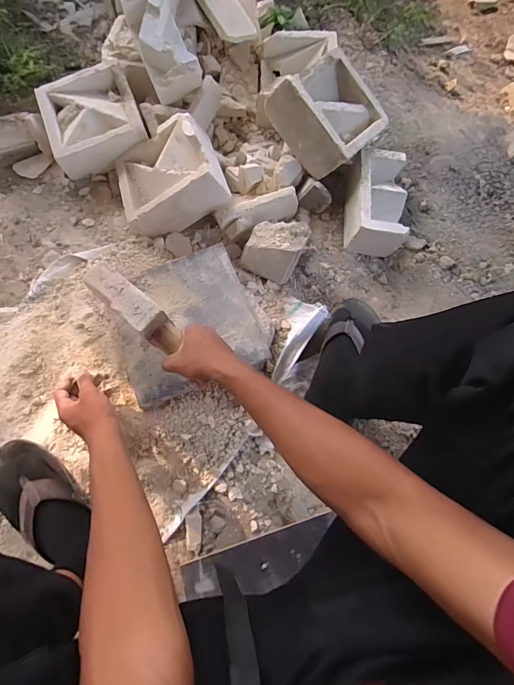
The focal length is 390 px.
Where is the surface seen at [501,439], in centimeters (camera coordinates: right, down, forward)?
(19.4, 7.5, 34.3)

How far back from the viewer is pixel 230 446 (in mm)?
705

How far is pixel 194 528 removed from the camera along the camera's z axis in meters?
0.674

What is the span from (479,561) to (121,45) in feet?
3.537

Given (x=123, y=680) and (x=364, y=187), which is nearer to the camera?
(x=123, y=680)

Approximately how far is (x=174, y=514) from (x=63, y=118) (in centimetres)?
84.6

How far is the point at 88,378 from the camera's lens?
0.551 metres

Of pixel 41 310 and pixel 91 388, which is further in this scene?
pixel 41 310

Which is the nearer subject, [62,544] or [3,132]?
[62,544]

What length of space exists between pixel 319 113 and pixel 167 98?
1.128ft

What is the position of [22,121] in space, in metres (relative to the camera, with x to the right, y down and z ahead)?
(-0.529, -0.500, 0.781)

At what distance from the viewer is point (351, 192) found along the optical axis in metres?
0.834

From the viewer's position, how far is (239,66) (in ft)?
3.035

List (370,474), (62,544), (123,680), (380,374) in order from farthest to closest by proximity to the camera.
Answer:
(62,544) → (380,374) → (370,474) → (123,680)

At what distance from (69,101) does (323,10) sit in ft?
2.489

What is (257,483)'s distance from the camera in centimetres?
72.0

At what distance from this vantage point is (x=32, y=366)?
0.675m

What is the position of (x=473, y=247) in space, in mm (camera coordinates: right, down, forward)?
(458, -209, 855)

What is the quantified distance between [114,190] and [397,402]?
0.729 metres

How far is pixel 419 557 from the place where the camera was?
1.109ft

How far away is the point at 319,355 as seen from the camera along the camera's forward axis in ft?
2.404

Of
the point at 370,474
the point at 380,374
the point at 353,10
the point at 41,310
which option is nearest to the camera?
the point at 370,474

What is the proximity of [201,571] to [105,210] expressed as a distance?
0.704 m
